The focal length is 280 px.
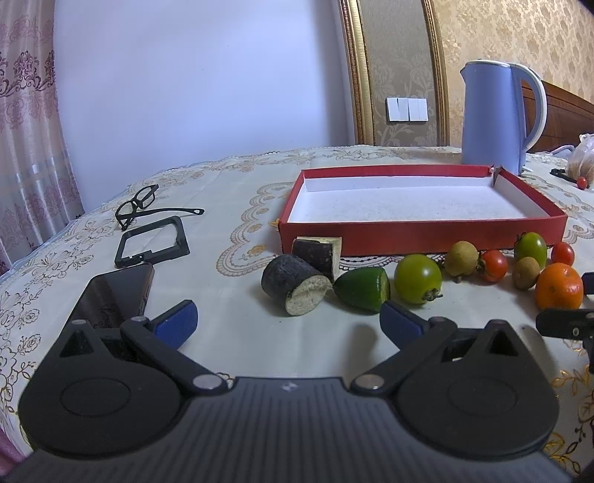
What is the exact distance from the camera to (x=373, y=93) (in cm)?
86.6

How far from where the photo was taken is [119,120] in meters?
0.899

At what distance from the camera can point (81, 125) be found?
0.873m

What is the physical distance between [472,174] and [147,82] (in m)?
1.091

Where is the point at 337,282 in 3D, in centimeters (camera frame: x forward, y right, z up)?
(18.6, 3.3, -3.2)

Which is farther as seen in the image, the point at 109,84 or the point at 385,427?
the point at 109,84

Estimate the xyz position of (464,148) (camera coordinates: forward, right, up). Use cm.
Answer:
(48.2, 37.3, 18.4)

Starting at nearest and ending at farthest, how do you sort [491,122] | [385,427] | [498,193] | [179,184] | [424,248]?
1. [385,427]
2. [424,248]
3. [498,193]
4. [491,122]
5. [179,184]

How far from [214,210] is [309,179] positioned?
0.478 ft

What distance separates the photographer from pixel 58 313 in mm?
194

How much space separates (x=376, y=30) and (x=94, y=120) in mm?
1169

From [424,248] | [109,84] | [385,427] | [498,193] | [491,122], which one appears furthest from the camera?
[109,84]

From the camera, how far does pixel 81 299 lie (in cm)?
20.4

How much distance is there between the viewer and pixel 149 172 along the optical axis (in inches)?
39.48

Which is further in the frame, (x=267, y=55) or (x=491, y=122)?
(x=267, y=55)

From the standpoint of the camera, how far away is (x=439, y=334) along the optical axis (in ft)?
0.256

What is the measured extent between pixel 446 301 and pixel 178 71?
1091 millimetres

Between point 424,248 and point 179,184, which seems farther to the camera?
point 179,184

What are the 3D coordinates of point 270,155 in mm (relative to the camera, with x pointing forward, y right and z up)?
(733, -51, 216)

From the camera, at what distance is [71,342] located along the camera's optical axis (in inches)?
2.62

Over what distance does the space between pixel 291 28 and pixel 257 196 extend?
0.817 m

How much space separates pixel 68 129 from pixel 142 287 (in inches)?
46.61

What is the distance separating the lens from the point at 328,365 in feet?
0.467
